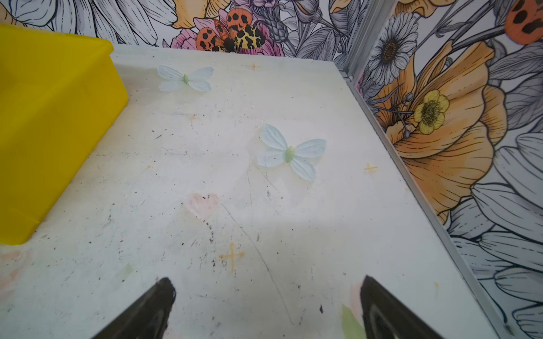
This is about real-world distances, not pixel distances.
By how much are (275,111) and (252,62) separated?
0.155 metres

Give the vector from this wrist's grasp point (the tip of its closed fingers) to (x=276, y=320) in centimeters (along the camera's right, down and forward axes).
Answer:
(1.0, 6.7, 7.0)

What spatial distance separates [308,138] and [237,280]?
209 millimetres

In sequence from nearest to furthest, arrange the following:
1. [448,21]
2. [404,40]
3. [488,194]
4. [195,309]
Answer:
[195,309]
[488,194]
[448,21]
[404,40]

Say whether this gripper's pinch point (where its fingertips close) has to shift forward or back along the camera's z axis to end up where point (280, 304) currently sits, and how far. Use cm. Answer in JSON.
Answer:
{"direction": "forward", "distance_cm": 7.7}

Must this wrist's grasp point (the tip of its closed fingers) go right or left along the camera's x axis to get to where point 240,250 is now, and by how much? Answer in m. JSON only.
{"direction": "left", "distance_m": 0.025}

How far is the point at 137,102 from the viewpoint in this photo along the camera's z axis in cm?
29.5

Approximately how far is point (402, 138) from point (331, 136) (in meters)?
0.177

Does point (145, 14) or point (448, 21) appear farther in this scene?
point (145, 14)

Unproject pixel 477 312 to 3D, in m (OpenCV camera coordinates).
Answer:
(0.212, 0.127, 0.189)

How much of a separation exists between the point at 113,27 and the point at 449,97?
62.3 cm

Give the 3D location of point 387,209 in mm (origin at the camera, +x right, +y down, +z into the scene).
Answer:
(155, 39, 242)

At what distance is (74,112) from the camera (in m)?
0.201

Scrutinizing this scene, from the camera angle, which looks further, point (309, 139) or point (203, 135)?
point (309, 139)

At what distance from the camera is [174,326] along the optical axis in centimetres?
15.5

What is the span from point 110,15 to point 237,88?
292 millimetres

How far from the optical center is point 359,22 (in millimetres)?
429

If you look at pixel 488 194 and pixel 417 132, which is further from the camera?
pixel 417 132

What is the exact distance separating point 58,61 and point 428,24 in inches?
22.15

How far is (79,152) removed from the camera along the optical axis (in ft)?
0.706

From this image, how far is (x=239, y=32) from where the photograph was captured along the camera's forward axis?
1.366 ft

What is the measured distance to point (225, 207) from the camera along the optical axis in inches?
8.52

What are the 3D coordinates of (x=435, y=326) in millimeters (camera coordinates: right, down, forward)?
(160, 132, 178)

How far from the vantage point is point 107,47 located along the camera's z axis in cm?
23.4

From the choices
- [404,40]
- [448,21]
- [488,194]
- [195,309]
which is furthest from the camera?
[404,40]

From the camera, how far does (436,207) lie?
311 millimetres

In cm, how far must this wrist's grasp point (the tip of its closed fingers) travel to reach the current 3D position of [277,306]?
9.6
